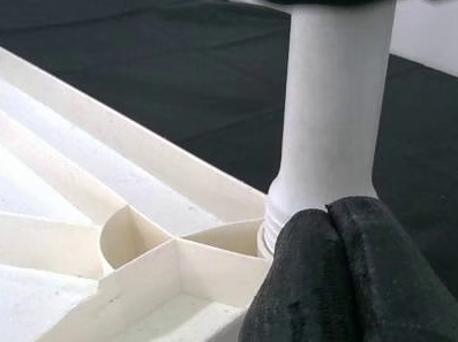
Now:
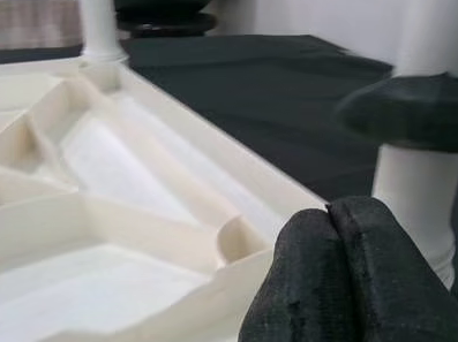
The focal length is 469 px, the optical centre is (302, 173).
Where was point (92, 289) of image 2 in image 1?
out of view
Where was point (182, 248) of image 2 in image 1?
[61, 251]
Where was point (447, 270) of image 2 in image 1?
hidden
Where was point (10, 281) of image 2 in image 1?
out of view
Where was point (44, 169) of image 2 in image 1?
out of view
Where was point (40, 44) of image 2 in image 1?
out of view
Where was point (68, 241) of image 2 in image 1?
out of view
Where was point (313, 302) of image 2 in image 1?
on the gripper
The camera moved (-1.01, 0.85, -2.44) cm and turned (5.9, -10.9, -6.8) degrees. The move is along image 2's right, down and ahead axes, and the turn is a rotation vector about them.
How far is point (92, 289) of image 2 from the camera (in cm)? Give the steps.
Same point in image 1: out of view, so can't triangulate
Depth by eye: about 25.1 cm
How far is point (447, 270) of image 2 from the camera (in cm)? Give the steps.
Same point in image 1: hidden, so can't triangulate
Depth by eye: about 23.7 cm
